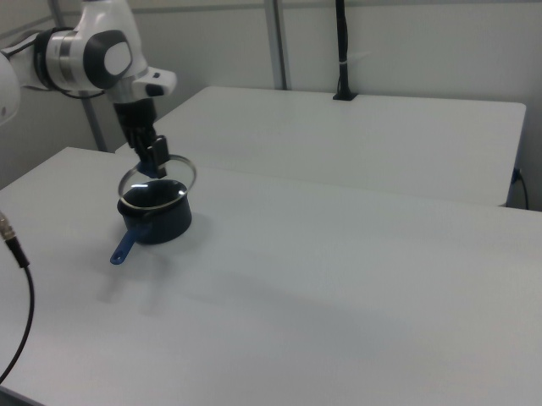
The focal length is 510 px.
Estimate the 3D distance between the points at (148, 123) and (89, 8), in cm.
22.8
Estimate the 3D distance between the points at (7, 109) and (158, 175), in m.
0.43
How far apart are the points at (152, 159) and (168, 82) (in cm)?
16.6
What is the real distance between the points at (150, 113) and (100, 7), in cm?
21.2
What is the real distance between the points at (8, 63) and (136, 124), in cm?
34.2
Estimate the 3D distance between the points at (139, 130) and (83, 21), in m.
0.24
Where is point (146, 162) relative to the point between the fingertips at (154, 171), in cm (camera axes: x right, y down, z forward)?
-2.1, -1.9, 1.1
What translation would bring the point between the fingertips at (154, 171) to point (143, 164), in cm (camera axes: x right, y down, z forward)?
-2.5, -1.5, 0.8
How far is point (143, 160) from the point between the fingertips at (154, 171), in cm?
3.4
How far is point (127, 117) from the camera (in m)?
0.97
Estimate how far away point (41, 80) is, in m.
0.85
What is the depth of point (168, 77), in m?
0.96
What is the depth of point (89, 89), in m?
0.85
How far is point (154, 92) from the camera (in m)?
0.95
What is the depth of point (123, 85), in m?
0.93
